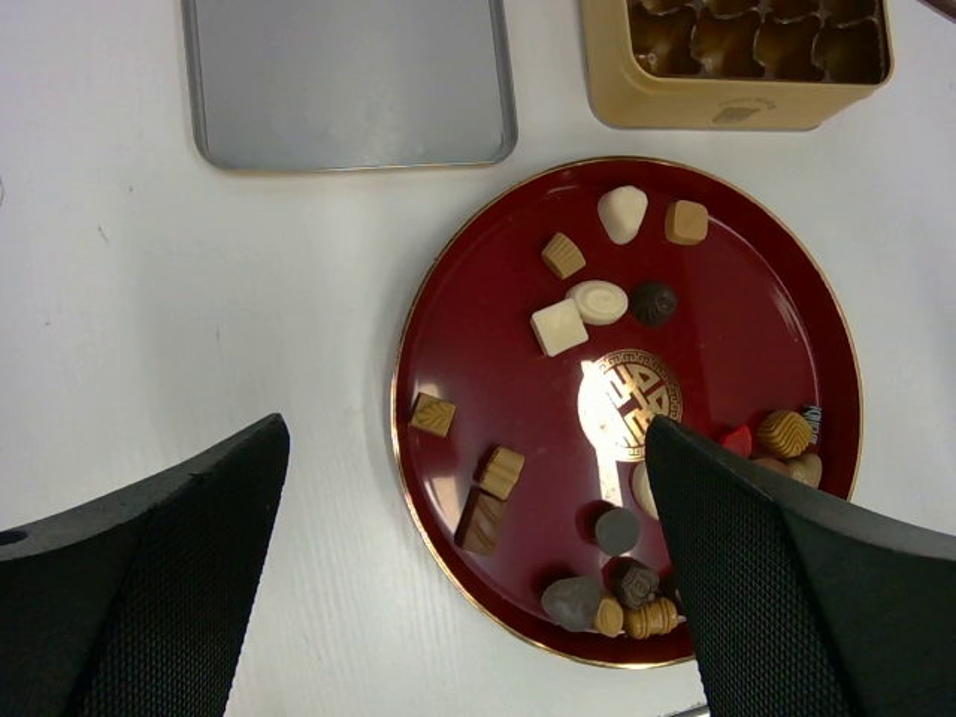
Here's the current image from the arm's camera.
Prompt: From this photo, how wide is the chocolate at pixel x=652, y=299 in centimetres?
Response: About 2.8 cm across.

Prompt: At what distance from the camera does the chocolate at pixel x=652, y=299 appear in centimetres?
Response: Somewhere near 36.3 cm.

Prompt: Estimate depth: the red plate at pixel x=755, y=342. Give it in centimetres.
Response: That's 38.7 cm.

